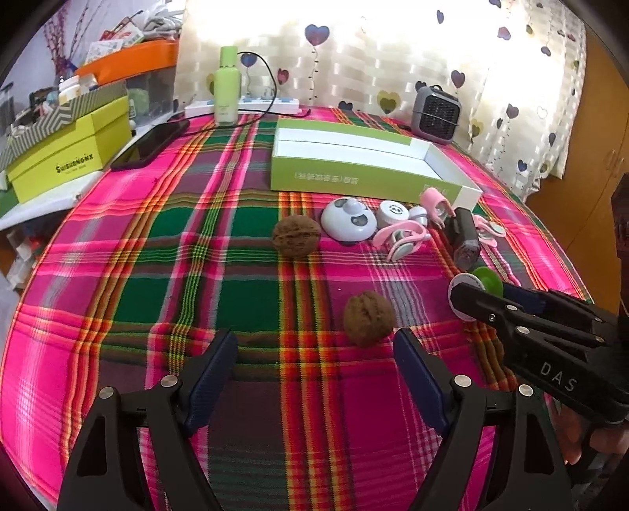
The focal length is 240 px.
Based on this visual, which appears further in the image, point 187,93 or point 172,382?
point 187,93

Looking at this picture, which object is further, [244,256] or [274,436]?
[244,256]

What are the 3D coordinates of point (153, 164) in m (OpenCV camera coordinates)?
(-0.210, -0.135, 0.245)

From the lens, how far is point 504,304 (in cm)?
10.6

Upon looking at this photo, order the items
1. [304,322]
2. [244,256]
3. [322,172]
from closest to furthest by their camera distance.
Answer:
[304,322], [244,256], [322,172]

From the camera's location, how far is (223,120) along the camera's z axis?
347mm

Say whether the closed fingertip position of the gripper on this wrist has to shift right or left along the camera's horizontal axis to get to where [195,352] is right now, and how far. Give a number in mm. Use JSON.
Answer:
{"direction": "left", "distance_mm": 63}

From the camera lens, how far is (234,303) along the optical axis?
137 mm

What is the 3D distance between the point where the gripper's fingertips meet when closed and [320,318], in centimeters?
1.0

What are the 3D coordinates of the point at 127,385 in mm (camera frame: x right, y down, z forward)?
(-101, 64, 91)

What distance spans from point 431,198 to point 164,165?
0.987 feet

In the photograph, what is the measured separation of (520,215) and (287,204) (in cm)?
38.4

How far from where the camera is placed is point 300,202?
20.9cm

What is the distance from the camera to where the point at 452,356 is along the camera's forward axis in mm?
127

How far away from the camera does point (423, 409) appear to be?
72 mm

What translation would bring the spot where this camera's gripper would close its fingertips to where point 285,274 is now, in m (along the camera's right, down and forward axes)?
(-0.018, -0.030, 0.025)

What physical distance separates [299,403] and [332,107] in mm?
663

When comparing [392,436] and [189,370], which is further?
[392,436]

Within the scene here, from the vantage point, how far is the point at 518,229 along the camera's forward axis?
257mm

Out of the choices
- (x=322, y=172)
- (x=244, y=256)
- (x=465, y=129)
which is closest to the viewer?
(x=244, y=256)

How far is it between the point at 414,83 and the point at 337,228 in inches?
25.63

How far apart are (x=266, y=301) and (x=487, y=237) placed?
23.8 centimetres

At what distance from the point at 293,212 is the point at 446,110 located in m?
0.491

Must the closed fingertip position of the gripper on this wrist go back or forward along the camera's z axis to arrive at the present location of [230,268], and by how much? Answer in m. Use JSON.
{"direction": "forward", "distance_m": 0.023}

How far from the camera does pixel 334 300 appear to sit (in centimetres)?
14.7

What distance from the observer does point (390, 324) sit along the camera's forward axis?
0.121 metres

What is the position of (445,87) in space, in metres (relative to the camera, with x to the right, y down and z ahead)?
(0.414, -0.568, 0.524)
